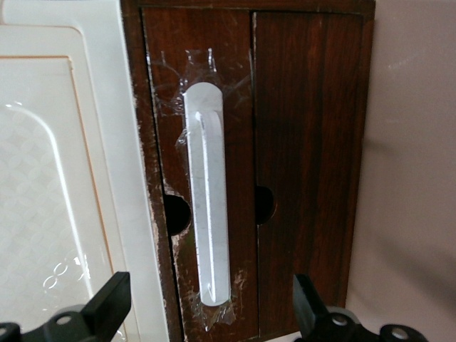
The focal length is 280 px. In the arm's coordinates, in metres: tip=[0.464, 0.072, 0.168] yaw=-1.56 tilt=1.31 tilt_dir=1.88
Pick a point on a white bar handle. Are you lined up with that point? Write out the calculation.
White bar handle: pixel (206, 192)
Going straight down, the gripper lands at: (438, 214)
Error right in the picture ~ -0.058 m
Error up in the picture ~ 0.015 m
Picture right, in the arm's axes = (cos(yaw), sin(yaw)) = (cos(-1.56), sin(-1.56)) = (0.011, -1.000)
Picture up, in the arm's axes = (-sin(yaw), cos(yaw)) = (1.000, 0.011)
Move = error right * picture right + error up * picture up = -0.058 * (0.011, -1.000) + 0.015 * (1.000, 0.011) = (0.014, 0.058) m
Target = tip + move = (0.464, 0.072) + (0.014, 0.058) = (0.478, 0.130) m
Distance to move = sqrt(0.014**2 + 0.058**2) = 0.060 m
Lined up (within 0.02 m)? 0.060 >= 0.02, so no
